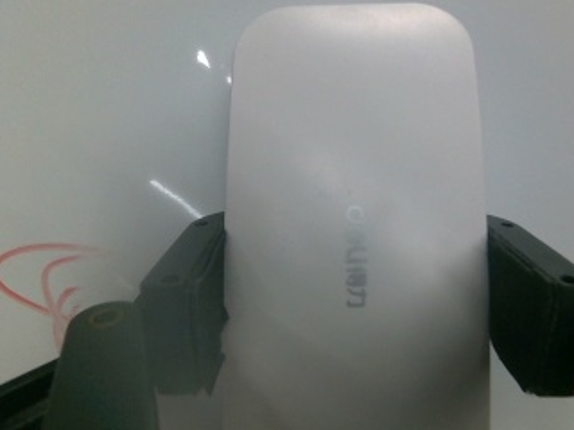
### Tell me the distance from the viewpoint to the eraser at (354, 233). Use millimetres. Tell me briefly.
Close to 82mm.

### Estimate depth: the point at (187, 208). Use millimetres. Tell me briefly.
The point at (187, 208) sits about 126mm away.

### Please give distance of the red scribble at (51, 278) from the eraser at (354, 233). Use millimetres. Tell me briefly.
Approximately 100mm.

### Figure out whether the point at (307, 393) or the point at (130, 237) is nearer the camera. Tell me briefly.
Closer: the point at (307, 393)

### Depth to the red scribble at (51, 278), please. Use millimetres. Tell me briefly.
127mm or so.

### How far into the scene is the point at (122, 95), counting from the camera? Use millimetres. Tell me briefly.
133mm, roughly.

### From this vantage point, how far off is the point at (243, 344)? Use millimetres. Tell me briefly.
Roughly 84mm.

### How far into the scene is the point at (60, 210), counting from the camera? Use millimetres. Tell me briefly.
129mm.

